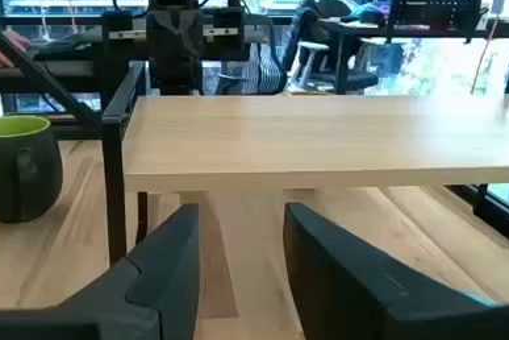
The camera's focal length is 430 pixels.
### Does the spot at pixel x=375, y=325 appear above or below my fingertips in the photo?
Below.

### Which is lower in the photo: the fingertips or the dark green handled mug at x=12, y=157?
The fingertips.

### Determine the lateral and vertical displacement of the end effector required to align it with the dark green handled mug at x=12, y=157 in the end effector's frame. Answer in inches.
Left 8.4 in, down 4.3 in.

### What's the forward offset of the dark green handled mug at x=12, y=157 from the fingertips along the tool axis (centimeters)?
31.2 cm.

